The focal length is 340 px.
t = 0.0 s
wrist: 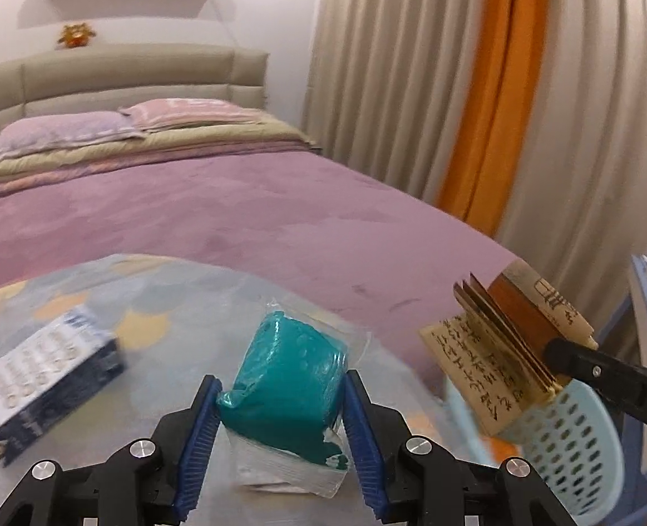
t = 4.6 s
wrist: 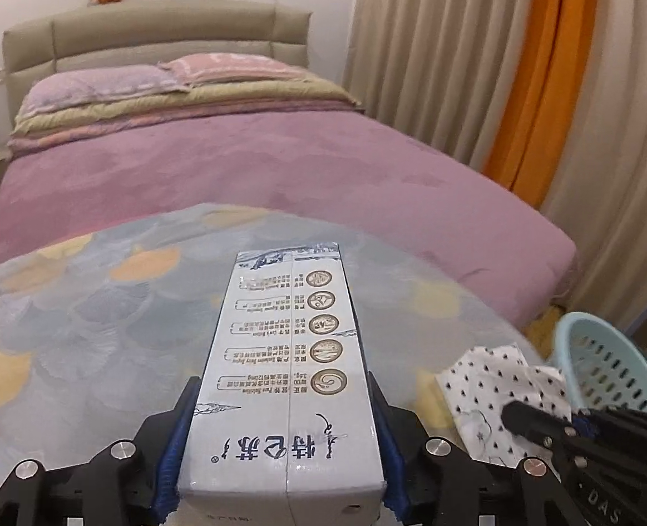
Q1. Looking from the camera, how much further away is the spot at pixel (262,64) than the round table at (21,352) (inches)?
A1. 55.2 inches.

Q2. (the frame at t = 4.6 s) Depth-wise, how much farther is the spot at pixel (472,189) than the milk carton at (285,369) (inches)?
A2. 41.0 inches.

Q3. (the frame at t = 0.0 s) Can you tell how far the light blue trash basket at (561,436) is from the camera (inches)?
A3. 13.6 inches.

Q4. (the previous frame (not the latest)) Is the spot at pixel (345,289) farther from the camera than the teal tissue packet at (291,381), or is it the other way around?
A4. The spot at pixel (345,289).

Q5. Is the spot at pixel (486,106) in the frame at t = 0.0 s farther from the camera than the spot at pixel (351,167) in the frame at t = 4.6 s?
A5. Yes.

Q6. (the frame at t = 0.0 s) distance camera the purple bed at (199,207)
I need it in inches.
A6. 38.7 inches.

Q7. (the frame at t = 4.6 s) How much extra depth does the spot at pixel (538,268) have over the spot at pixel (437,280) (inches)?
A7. 19.9 inches.

